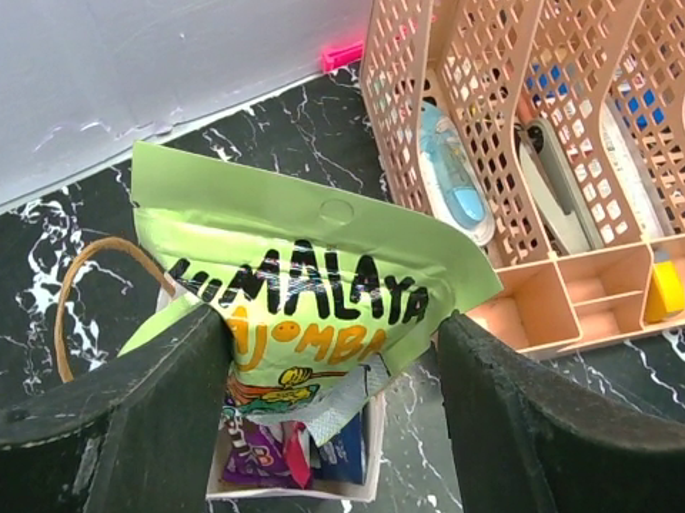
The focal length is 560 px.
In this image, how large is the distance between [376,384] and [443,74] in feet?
1.547

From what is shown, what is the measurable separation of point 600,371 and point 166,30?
469 mm

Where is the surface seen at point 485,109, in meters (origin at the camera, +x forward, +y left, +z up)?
(0.489, -0.126, 0.129)

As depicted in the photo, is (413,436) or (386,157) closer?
(413,436)

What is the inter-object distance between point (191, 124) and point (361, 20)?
0.664 feet

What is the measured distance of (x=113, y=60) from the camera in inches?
17.95

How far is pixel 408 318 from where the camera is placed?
5.52 inches

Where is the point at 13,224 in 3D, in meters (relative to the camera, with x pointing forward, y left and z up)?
(0.495, 0.294, 0.029)

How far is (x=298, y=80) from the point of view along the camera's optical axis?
1.890 feet

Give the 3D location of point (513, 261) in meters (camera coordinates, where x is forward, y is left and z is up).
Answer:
(0.493, -0.150, -0.004)

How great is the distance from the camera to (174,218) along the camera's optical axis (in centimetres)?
12.6

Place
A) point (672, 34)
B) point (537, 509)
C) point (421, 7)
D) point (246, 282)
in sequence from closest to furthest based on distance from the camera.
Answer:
point (537, 509) < point (246, 282) < point (421, 7) < point (672, 34)

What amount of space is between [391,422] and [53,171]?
378mm

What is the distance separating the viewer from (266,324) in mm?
132

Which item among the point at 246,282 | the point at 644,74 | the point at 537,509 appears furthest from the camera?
the point at 644,74

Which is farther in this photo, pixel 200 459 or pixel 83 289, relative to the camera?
pixel 83 289

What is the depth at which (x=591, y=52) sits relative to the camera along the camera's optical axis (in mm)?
457

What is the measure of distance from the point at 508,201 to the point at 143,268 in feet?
1.073

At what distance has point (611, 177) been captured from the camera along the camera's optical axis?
1.514 feet

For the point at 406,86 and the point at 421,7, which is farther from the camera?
the point at 406,86

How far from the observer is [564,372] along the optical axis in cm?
48.3

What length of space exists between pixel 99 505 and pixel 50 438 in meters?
0.013

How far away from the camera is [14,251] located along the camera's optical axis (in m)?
0.486
